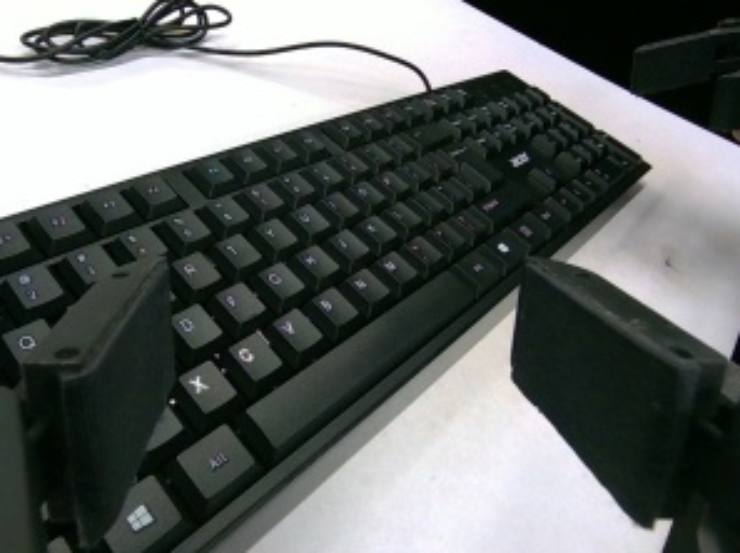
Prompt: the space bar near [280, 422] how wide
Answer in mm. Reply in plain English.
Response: The real width of the space bar near [280, 422] is roughly 16 mm.

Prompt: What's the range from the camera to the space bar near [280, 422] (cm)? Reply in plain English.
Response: The camera is separated from the space bar near [280, 422] by 16.0 cm.

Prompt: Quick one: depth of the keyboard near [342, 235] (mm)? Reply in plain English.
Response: The keyboard near [342, 235] sits 222 mm from the camera.

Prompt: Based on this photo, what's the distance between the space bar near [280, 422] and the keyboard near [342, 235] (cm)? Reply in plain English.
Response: Measured in 3D, the distance from the space bar near [280, 422] to the keyboard near [342, 235] is 8.8 cm.

